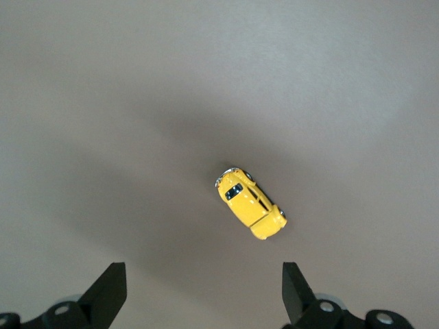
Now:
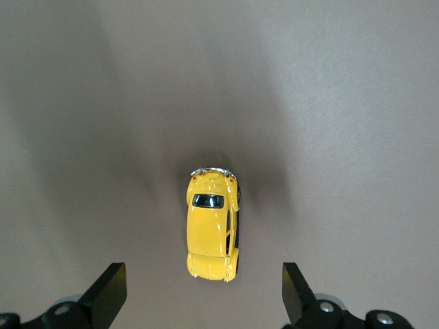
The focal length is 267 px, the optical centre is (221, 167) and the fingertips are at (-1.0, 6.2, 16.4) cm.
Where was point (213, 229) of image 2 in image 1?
[250, 204]
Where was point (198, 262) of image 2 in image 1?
[258, 228]
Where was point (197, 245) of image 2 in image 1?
[248, 219]
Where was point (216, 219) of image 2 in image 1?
[247, 198]
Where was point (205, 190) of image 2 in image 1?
[229, 187]
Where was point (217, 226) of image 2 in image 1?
[250, 201]
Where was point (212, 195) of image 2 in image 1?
[234, 186]
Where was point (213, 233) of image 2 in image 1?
[251, 206]
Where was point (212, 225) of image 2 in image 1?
[247, 202]
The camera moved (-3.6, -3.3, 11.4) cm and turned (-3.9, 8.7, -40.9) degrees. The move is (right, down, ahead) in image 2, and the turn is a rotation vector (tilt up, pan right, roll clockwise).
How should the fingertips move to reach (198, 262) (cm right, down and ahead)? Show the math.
In image 1: (258, 228)
Lens distortion: small
Corrected for the turn = (258, 228) rotated by (3.9, -8.7, 40.9) degrees = (178, 206)
Disparity in y = 206 − 262 = -56 px
Pixels from centre = 206 − 167 = 39 px
Depth = (focal length × move down − pixels from centre × move ahead) ÷ disparity = (267 × (-3.3) − 39 × 11.4) ÷ (-56) = (-881.1 − 444.6) ÷ (-56) = -1325.7 ÷ (-56) = 23.7 cm
Right of the camera = (x − centre x) × depth ÷ focal length = (198 − 221) × 23.7 ÷ 267 = -2.0 cm
Down from the camera = (y − centre y) × depth ÷ focal length = (262 − 167) × 23.7 ÷ 267 = 8.4 cm
From the fingertips = (right, down, depth) − fingertips = (-2.0, 8.4, 23.7) − (-1.0, 6.2, 16.4) = (-1.0, 2.2, 7.3) cm
If I closed now, would that point be between the fingertips? no
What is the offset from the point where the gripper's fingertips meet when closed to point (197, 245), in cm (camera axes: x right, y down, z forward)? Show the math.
In image 1: (248, 219)
Lens distortion: small
Corrected for the turn = (248, 219) rotated by (3.9, -8.7, 40.9) degrees = (176, 193)
Disparity in y = 193 − 245 = -52 px
Pixels from centre = 193 − 167 = 26 px
Depth = (focal length × move down − pixels from centre × move ahead) ÷ disparity = (267 × (-3.3) − 26 × 11.4) ÷ (-52) = (-881.1 − 296.4) ÷ (-52) = -1177.5 ÷ (-52) = 22.6 cm
Right of the camera = (x − centre x) × depth ÷ focal length = (197 − 221) × 22.6 ÷ 267 = -2.0 cm
Down from the camera = (y − centre y) × depth ÷ focal length = (245 − 167) × 22.6 ÷ 267 = 6.6 cm
From the fingertips = (right, down, depth) − fingertips = (-2.0, 6.6, 22.6) − (-1.0, 6.2, 16.4) = (-1.0, 0.4, 6.2) cm
If I closed now, would that point be between the fingertips? no
